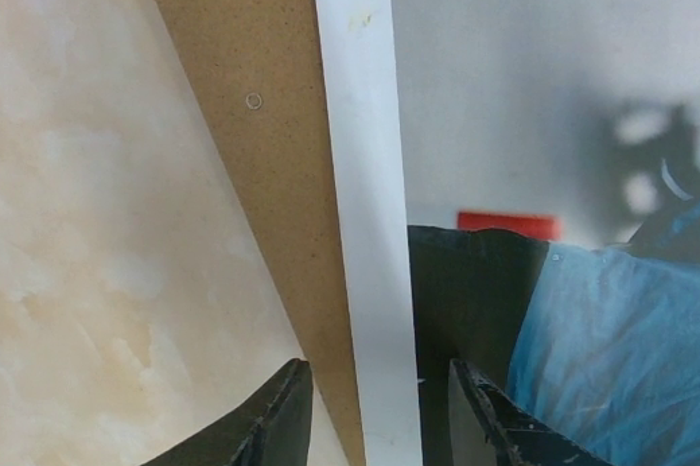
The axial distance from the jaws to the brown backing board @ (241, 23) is 5.4 cm.
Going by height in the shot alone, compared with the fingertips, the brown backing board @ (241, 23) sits higher.
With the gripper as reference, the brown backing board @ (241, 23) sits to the left.
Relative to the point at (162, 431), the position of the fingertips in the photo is higher.
